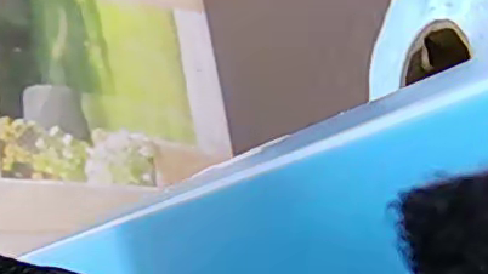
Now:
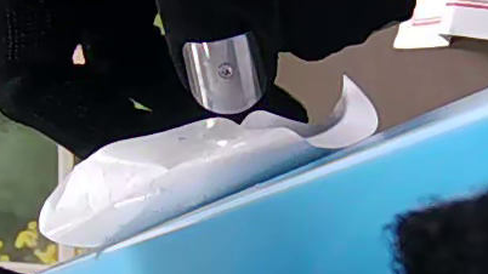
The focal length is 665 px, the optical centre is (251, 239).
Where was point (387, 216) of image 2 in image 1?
moved
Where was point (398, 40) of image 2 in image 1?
out of view
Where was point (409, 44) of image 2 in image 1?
out of view
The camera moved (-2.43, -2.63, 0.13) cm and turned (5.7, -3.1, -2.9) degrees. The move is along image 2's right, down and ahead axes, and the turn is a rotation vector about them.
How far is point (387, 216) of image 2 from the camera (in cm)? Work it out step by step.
Match in image 1: it moved, so can't triangulate
Depth ≈ 6.8 cm
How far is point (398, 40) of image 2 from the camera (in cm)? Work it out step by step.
Match in image 1: out of view, so can't triangulate
Depth ≈ 44.2 cm
